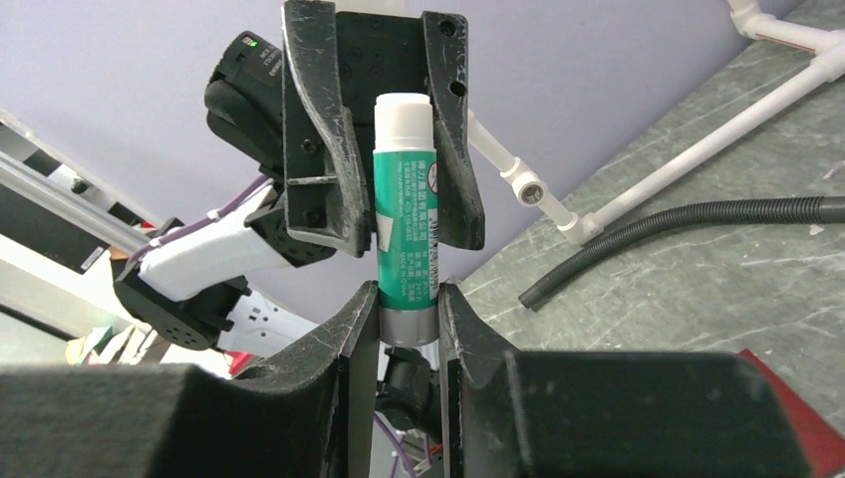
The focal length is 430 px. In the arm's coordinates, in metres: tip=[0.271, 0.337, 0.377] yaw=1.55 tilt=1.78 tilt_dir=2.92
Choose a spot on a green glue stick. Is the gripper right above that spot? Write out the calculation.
Green glue stick: at (404, 219)
Going straight down, the gripper lands at: (413, 291)
Gap right in the picture: about 0.020 m, ignoring height (the point only appears left of the landing spot because of the viewpoint)
Gap up in the picture: about -0.005 m, ignoring height (the point only appears above the landing spot because of the viewpoint)
Picture right, in the arm's axes = (cos(yaw), sin(yaw)) = (cos(1.55), sin(1.55)) = (0.021, 1.000)
Picture up, in the arm's axes = (-sin(yaw), cos(yaw)) = (-1.000, 0.021)
Move = gap right * picture right + gap up * picture up = 0.020 * (0.021, 1.000) + (-0.005) * (-1.000, 0.021) = (0.005, 0.020) m
New position = tip + move = (0.271, 0.337) + (0.005, 0.020) = (0.276, 0.357) m
Distance to move = sqrt(0.005^2 + 0.020^2) = 0.021 m
Lined up (within 0.02 m)? 0.021 >= 0.02, so no
